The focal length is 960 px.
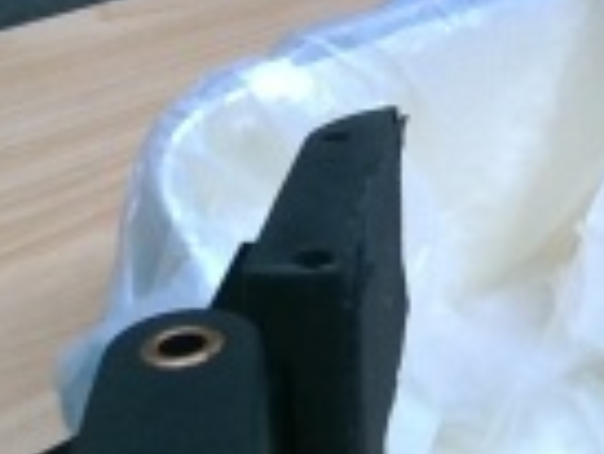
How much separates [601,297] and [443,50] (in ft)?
0.332

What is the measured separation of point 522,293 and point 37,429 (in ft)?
0.531

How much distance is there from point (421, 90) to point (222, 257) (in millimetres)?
75

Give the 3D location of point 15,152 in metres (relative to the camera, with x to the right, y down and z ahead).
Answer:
(-0.112, -0.031, 0.404)

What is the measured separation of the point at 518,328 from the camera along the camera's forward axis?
315 mm

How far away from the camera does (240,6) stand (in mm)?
472

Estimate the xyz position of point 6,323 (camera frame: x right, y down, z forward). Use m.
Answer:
(-0.098, 0.032, 0.353)

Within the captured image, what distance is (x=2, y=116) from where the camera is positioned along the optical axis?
1.371 feet

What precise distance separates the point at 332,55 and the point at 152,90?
21.9 centimetres

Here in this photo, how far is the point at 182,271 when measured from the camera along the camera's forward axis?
0.187 m

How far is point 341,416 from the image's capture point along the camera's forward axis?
0.078 m

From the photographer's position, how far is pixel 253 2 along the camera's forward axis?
474 millimetres

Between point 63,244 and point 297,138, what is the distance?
0.576ft

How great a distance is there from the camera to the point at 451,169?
268 mm

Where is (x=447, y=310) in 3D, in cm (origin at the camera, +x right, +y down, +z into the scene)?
(4.8, 2.7, 31.3)

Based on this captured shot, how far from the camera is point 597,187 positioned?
284 millimetres

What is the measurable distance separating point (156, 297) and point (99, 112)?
24.9 cm

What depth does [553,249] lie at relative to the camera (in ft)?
1.034
